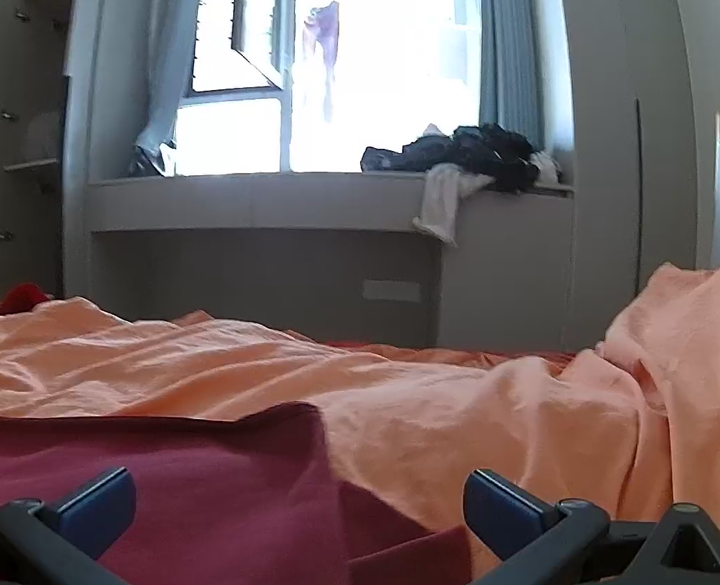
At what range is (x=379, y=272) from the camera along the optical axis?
2.31 m

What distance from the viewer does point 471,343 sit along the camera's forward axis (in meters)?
1.79

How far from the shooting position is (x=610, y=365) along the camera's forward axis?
0.49m

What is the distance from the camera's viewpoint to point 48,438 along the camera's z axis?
27.8 cm

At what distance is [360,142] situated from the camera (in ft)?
8.19

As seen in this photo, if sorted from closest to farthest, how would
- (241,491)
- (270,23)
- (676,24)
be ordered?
(241,491)
(676,24)
(270,23)

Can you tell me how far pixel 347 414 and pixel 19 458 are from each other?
0.802ft

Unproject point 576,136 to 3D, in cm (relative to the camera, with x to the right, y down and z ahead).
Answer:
(78.6, -57.3, 168.7)

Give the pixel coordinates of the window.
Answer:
[363,62]

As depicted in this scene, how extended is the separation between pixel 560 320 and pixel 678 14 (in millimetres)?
1410

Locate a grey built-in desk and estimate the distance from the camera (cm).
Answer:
[260, 208], 180.0 cm

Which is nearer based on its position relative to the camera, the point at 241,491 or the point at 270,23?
the point at 241,491

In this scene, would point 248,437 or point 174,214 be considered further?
point 174,214

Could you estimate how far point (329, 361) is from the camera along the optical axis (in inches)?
22.92

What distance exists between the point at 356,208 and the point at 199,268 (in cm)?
94.1

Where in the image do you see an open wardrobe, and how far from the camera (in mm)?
(16, 145), 1920 mm

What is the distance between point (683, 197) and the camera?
167.2cm

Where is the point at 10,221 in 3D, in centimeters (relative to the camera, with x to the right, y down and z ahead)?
(-156.2, -37.1, 192.9)

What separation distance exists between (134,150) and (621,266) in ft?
6.43

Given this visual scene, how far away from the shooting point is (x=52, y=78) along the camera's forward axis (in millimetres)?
2082
